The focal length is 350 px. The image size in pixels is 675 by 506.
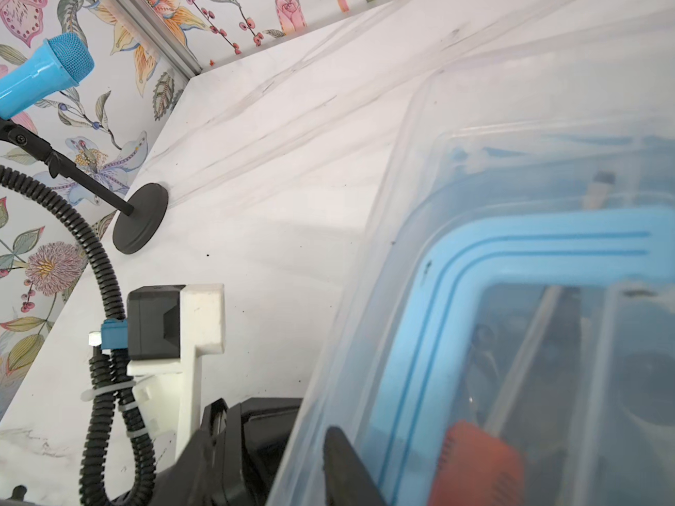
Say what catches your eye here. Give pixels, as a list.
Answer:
- clear lid (585, 147)

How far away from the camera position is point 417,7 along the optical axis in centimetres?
38.4

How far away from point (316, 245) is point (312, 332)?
0.073 metres

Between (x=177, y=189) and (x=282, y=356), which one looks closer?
(x=282, y=356)

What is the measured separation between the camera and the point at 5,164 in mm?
451

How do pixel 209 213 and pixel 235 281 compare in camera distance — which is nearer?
pixel 235 281

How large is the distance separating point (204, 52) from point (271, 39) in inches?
6.66

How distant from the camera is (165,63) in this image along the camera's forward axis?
25.28 inches

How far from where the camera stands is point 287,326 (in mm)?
281

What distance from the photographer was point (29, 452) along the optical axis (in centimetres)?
36.7

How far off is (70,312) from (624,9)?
677 millimetres

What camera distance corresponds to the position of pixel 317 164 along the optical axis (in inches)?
13.78

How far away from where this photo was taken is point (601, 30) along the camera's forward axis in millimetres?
273

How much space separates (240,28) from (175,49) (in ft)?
0.547

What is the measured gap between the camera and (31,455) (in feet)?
1.191

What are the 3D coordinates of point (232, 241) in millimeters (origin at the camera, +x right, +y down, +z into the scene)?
(-115, -12, 359)

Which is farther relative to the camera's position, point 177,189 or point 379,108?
point 177,189

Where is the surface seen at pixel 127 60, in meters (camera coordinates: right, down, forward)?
(-0.393, -0.340, 0.581)
